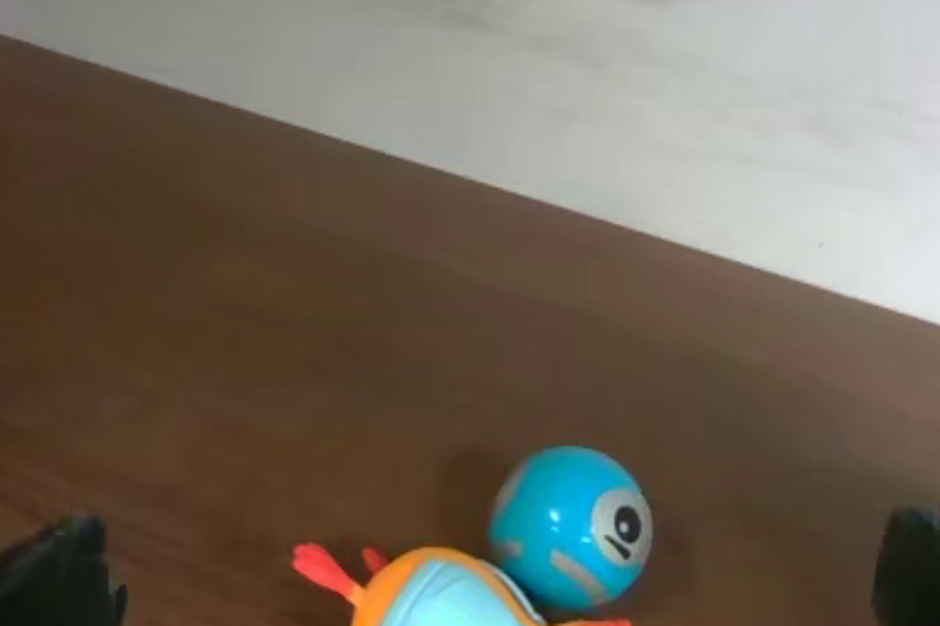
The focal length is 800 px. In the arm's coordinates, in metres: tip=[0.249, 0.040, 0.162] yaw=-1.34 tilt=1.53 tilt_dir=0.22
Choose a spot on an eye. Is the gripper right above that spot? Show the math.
Eye: pixel (620, 513)
Spot straight below the gripper: below the image
Offset right in the image ≈ 0.071 m
Offset up in the image ≈ 0.136 m
Image right, in the arm's axes = (cos(yaw), sin(yaw)) = (cos(-1.34), sin(-1.34)) = (0.229, -0.973)
Image up, in the arm's axes = (-sin(yaw), cos(yaw)) = (0.973, 0.229)
Move = offset right × image right + offset up × image up = 0.071 × (0.229, -0.973) + 0.136 × (0.973, 0.229) = (0.149, -0.038) m
Goal = tip + move = (0.249, 0.040) + (0.149, -0.038) = (0.398, 0.002) m
Length of the move = √(0.149² + (-0.038)²) = 0.154 m
Lined up (within 0.02 m)? 0.154 ≥ 0.02, so no
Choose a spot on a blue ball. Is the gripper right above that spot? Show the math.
Blue ball: pixel (571, 513)
Spot straight below the gripper: below the image
Offset right in the image ≈ 0.054 m
Offset up in the image ≈ 0.134 m
Image right, in the arm's axes = (cos(yaw), sin(yaw)) = (cos(-1.34), sin(-1.34)) = (0.229, -0.973)
Image up, in the arm's axes = (-sin(yaw), cos(yaw)) = (0.973, 0.229)
Move = offset right × image right + offset up × image up = 0.054 × (0.229, -0.973) + 0.134 × (0.973, 0.229) = (0.143, -0.022) m
Goal = tip + move = (0.249, 0.040) + (0.143, -0.022) = (0.392, 0.018) m
Length of the move = √(0.143² + (-0.022)²) = 0.145 m
Lined up (within 0.02 m)? 0.145 ≥ 0.02, so no
